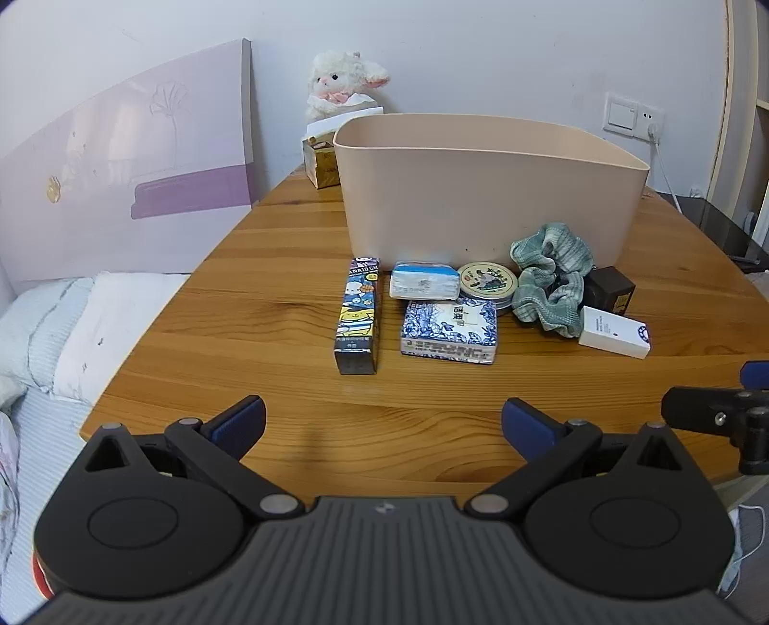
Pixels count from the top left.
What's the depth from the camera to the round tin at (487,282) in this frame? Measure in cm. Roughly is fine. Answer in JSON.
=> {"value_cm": 28}
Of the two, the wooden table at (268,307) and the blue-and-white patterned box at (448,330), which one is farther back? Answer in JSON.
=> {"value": "wooden table"}
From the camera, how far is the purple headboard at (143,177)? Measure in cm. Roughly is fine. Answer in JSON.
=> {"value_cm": 71}
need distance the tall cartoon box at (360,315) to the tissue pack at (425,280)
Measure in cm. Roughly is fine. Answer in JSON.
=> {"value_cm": 5}
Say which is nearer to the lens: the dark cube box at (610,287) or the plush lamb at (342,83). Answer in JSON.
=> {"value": "dark cube box"}
